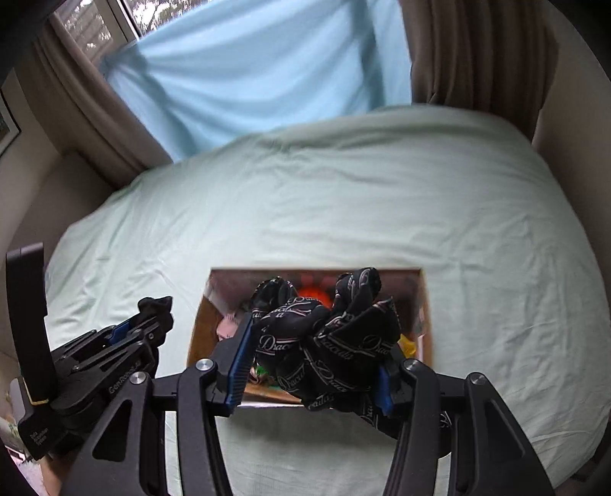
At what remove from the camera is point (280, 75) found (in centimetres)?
68.2

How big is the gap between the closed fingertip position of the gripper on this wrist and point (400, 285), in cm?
19.5

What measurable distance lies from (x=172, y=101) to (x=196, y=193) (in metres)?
0.56

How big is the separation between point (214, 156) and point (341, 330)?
81.4 cm

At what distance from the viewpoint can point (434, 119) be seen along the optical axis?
48.1cm

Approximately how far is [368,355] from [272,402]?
19.6cm

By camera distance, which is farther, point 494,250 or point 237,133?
point 237,133

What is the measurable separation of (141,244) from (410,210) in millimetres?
750

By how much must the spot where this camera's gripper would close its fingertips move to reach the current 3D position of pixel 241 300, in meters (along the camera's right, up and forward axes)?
(-0.110, -0.036, 0.262)

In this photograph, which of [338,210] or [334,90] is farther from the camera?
[334,90]

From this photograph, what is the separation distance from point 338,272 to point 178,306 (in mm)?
358

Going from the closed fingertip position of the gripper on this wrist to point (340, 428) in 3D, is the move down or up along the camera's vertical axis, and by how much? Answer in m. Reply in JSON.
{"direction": "down", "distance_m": 0.196}

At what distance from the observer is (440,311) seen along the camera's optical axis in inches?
11.91

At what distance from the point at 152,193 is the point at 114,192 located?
462 mm

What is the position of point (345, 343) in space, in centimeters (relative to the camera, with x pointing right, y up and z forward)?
(1.6, -3.3, 8.5)

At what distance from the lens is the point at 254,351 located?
0.326 ft

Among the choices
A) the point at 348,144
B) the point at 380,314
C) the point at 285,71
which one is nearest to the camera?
the point at 380,314

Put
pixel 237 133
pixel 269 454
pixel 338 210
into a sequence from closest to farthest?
pixel 269 454, pixel 338 210, pixel 237 133

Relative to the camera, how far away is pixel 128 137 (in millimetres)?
726

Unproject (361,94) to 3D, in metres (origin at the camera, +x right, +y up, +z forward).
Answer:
(0.220, 0.635, 0.733)

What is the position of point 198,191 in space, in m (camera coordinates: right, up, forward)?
(-0.329, 0.206, 0.651)

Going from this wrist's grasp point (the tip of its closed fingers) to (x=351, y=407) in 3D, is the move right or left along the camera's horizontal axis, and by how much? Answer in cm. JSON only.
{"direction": "right", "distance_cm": 2.1}

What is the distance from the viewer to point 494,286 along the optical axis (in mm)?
287

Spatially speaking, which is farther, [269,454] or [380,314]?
[269,454]

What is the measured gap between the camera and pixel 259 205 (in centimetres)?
52.5

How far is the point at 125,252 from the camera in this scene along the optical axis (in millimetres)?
635

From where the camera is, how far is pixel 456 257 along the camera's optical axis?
1.101ft
